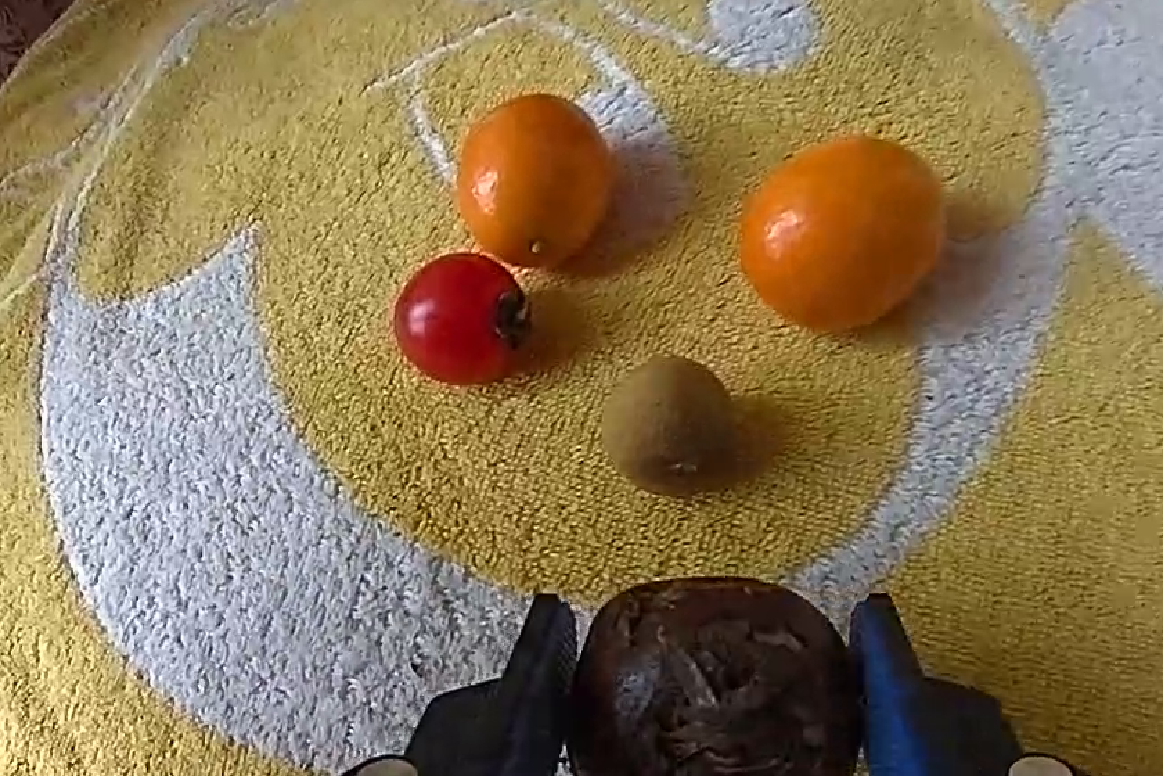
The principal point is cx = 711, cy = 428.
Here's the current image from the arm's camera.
What are the camera-frame x, y, z coordinates of the small fuzzy green-brown kiwi, in millimetres? The axes are x right, y down, z forward. -> [-6, 3, 151]
